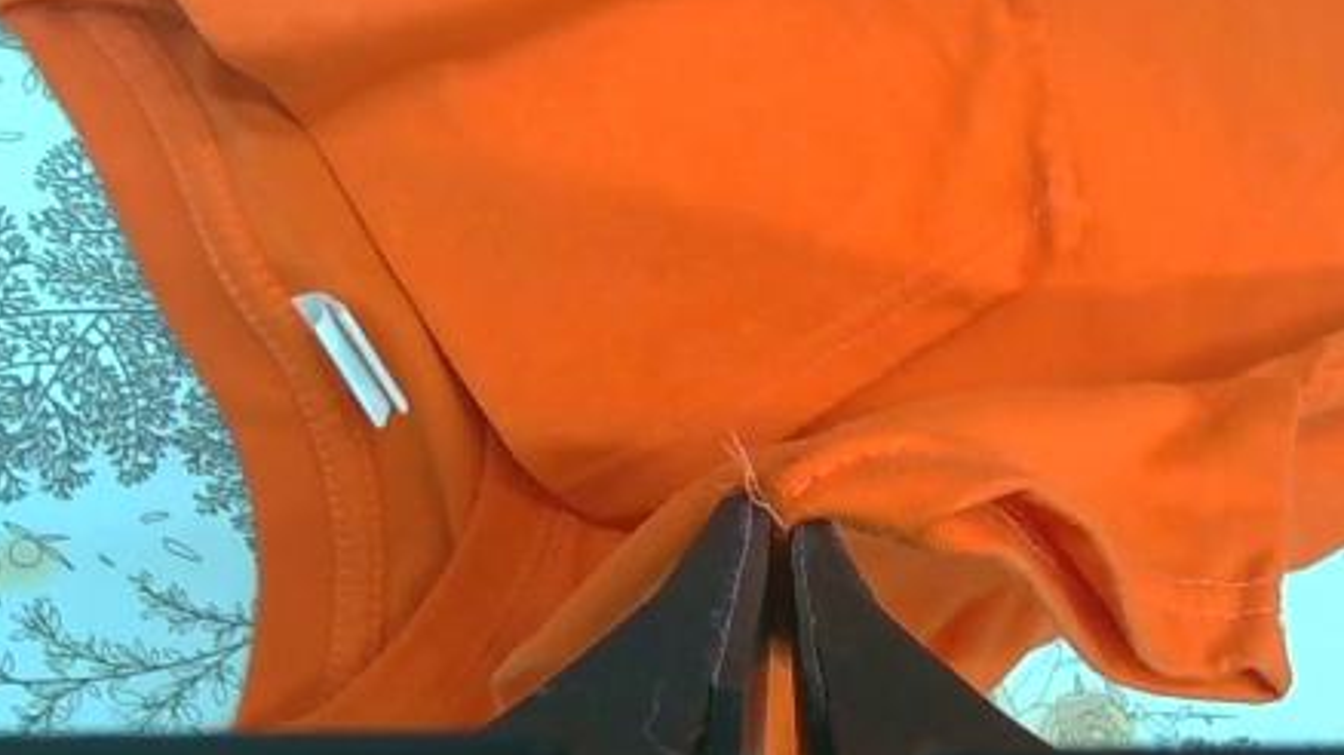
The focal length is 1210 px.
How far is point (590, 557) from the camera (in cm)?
28.6
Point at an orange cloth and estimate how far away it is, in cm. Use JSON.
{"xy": [1136, 115], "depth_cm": 31.5}
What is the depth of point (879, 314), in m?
0.296
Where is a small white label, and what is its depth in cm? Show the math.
Location: (366, 379)
Opposite edges: (312, 292), (390, 414)
Size in the image = √((390 − 312)² + (414 − 292)²) = 145 px
Physical size ≈ 3.2 cm
Distance = focal length × physical size / size in the image = 1210 × 3.2 / 145 = 26.7 cm
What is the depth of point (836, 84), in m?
0.293
